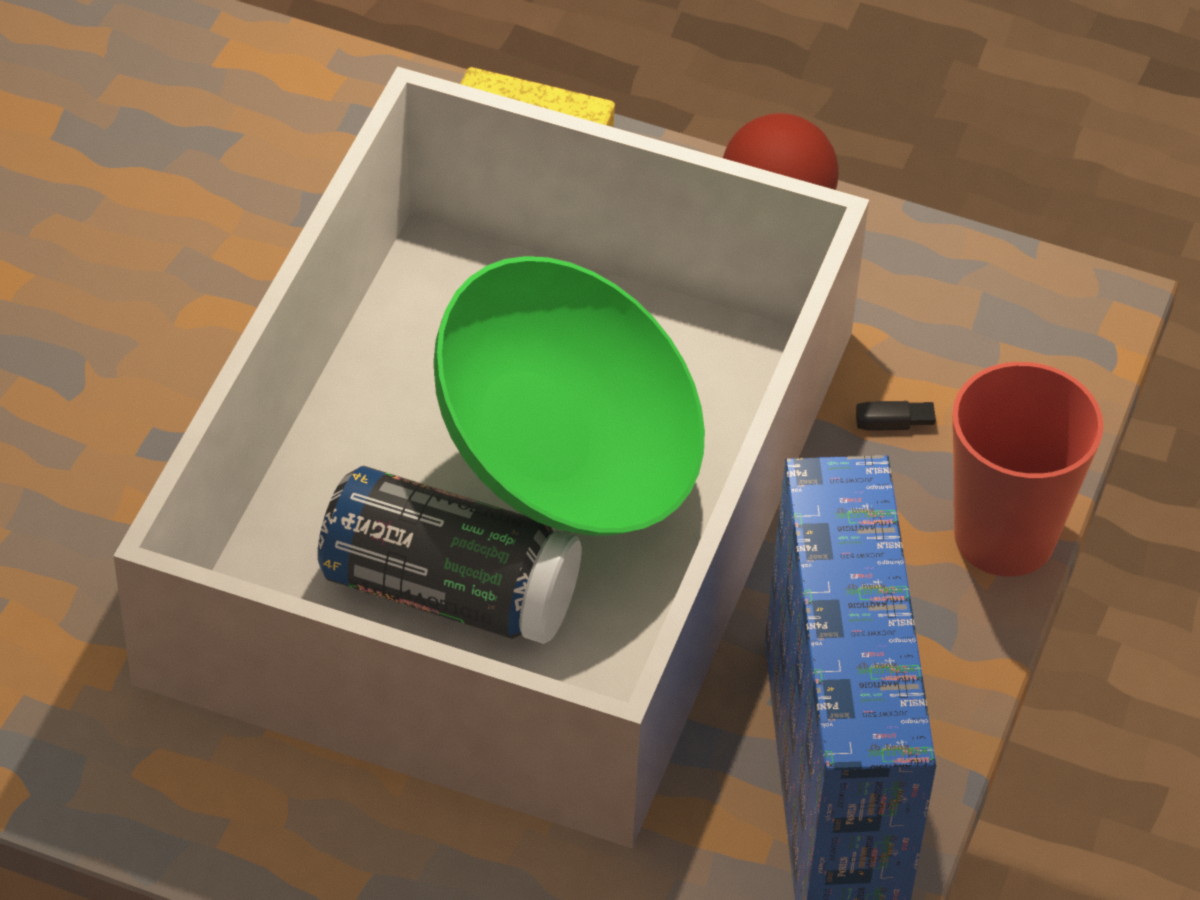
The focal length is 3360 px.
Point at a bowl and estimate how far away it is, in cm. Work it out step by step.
Location: (567, 397)
Edge pixels: (457, 289), (676, 508)
Span in the image = sqrt((676 - 457)**2 + (508 - 289)**2) = 310 px
Real span ~ 17.7 cm
Distance = focal length * real span / span in the image = 3360 * 17.7 / 310 = 191.8 cm
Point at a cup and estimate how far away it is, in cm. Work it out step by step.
Location: (1022, 438)
Edge pixels: (1028, 362), (1028, 573)
Span in the image = 573 - 362 = 211 px
Real span ~ 12.6 cm
Distance = focal length * real span / span in the image = 3360 * 12.6 / 211 = 200.6 cm
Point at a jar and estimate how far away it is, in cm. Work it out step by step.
Location: (448, 555)
Edge pixels: (325, 516), (572, 594)
Span in the image = sqrt((572 - 325)**2 + (594 - 516)**2) = 259 px
Real span ~ 14.6 cm
Distance = focal length * real span / span in the image = 3360 * 14.6 / 259 = 189.4 cm
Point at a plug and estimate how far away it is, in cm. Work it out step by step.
Location: (894, 415)
Edge pixels: (856, 416), (935, 416)
Span in the image = 935 - 856 = 79 px
Real span ~ 4.8 cm
Distance = focal length * real span / span in the image = 3360 * 4.8 / 79 = 204.2 cm
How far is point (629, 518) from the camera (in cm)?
192.1
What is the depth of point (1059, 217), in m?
3.185
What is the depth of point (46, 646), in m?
1.909
